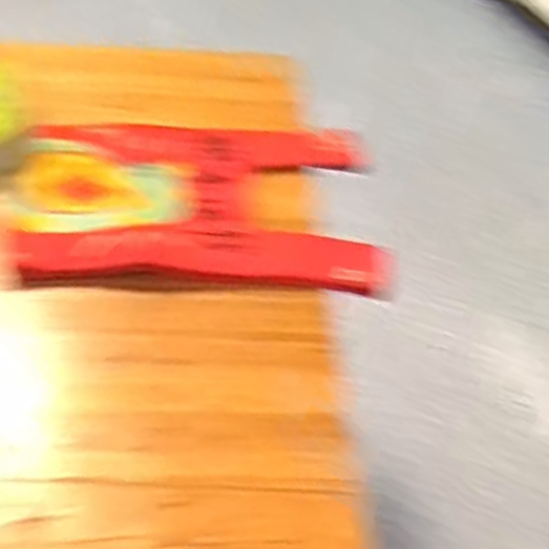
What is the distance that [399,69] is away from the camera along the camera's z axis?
193.7 centimetres

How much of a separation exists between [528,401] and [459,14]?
45.56 inches

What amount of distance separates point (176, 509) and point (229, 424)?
0.08m

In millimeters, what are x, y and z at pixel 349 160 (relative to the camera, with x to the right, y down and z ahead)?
(75, -116, 784)

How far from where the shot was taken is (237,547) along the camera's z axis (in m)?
0.52

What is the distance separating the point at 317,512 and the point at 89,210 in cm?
35.9

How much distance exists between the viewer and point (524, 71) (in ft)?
6.24

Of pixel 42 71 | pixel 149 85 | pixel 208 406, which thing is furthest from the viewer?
pixel 149 85

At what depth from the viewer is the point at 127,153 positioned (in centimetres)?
75.6

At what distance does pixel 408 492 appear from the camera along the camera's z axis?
1.10 m

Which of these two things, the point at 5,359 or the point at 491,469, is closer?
the point at 5,359

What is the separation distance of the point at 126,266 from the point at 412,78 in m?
1.43

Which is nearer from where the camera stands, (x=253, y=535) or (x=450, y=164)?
(x=253, y=535)

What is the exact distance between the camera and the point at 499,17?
2.03 metres

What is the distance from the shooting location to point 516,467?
1.15m

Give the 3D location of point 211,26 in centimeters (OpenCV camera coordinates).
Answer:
(-18.3, -71.8, 223.9)

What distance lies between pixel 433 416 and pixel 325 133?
58.6 cm

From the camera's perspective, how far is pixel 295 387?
0.60m

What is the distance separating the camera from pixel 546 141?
5.884 feet

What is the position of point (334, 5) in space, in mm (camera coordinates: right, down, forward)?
(161, -726, 2098)

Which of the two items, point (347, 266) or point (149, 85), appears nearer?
point (347, 266)

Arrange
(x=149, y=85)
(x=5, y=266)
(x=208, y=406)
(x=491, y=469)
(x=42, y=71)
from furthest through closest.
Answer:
(x=491, y=469), (x=149, y=85), (x=42, y=71), (x=5, y=266), (x=208, y=406)

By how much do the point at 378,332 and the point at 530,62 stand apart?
941mm
